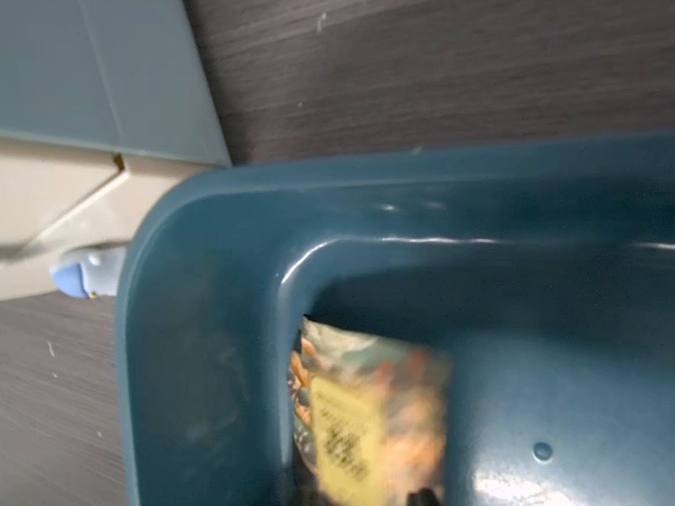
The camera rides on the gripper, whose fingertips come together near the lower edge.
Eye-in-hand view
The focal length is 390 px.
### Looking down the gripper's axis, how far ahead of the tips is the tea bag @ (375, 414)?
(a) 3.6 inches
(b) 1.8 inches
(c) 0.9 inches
(c)

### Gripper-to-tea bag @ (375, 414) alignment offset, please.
0.0 inches left / 0.2 inches up.

